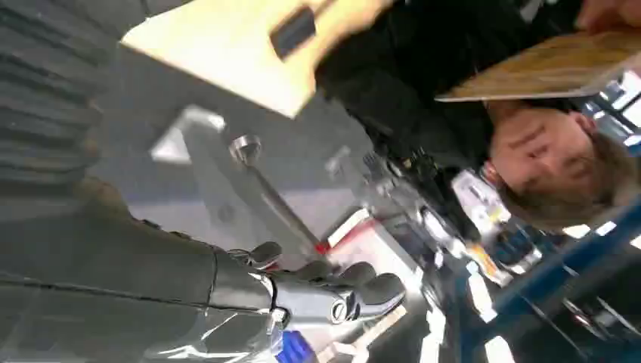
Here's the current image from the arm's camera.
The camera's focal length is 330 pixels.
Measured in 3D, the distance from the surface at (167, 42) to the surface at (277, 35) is 6 in.
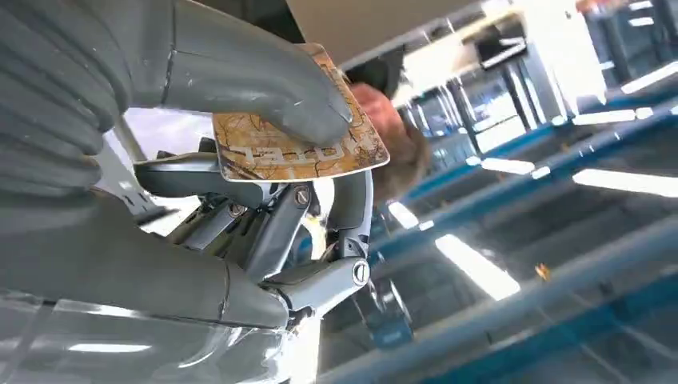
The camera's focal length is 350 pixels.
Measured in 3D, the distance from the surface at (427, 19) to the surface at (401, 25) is 1 in.
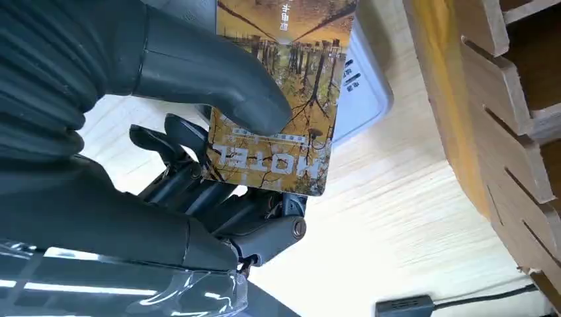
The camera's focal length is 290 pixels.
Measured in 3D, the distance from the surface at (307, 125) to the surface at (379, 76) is 2 in.
